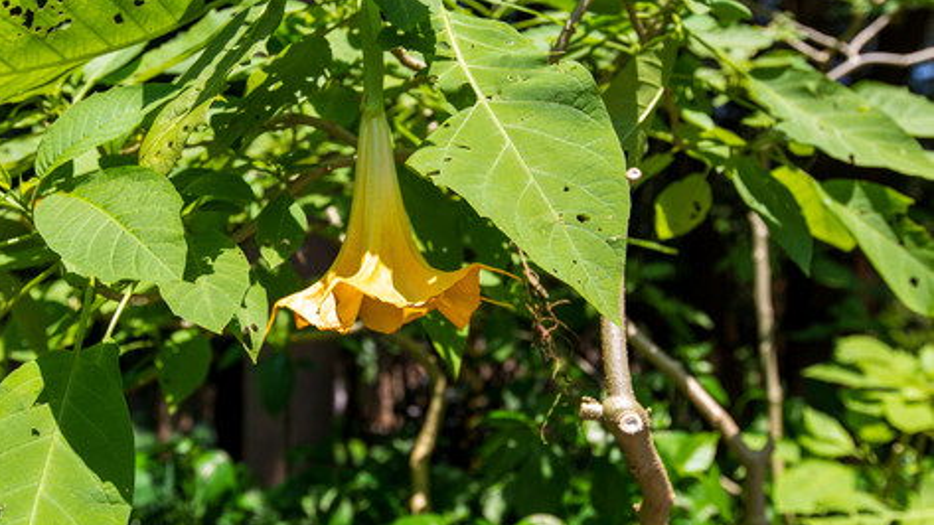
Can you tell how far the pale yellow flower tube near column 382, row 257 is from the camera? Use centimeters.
91.4 cm
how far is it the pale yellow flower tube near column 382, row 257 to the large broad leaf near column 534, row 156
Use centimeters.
12.5 cm
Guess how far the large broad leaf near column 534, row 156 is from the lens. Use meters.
0.868 m
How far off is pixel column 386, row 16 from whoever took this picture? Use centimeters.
90.3 cm
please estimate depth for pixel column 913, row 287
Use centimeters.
120.4 cm
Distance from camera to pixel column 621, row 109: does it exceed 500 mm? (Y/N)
Y
